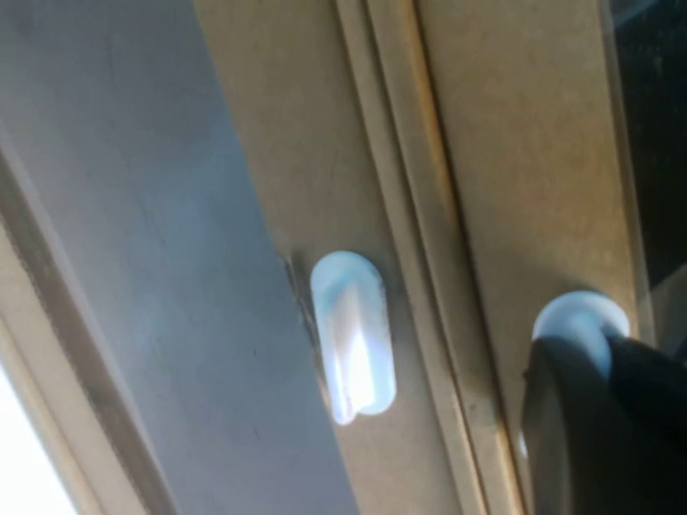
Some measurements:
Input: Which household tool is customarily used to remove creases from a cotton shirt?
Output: A clothes iron
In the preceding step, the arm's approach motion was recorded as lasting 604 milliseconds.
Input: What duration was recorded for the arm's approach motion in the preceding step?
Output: 604 milliseconds
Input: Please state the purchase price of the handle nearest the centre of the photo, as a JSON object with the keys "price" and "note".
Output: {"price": null, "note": "The price cannot be determined from the photo."}
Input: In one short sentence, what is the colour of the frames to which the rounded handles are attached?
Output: The frames are brown.
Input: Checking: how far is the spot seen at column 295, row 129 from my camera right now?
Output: About 118 mm
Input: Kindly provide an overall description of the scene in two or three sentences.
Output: The photo shows a close, tilted view of what appear to be two adjacent brown-framed doors with smooth panels. Each frame bears a pale, rounded handle. A dark gripper at the lower right is positioned at the right-hand handle.
